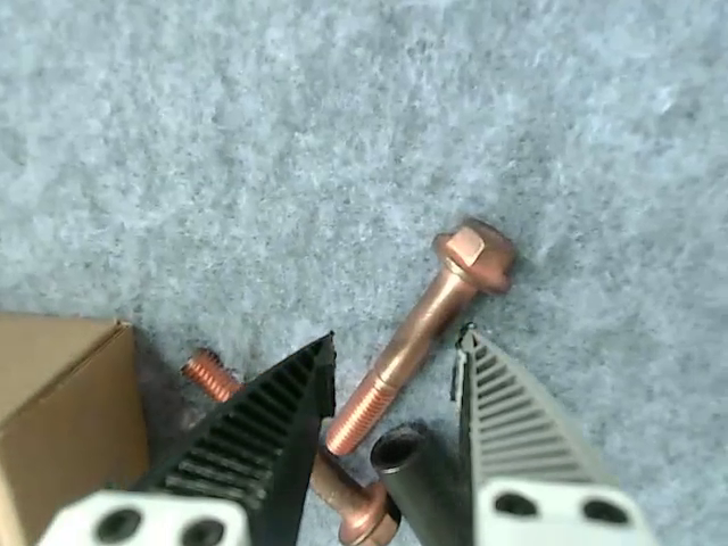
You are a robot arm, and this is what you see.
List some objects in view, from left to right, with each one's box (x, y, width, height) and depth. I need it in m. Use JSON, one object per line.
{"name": "brown cardboard box", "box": [0, 313, 148, 233], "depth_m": 0.116}
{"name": "copper bolt", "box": [182, 349, 218, 197], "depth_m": 0.141}
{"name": "copper bolt", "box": [326, 218, 189, 238], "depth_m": 0.110}
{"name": "black metal tube", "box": [371, 423, 101, 123], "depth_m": 0.133}

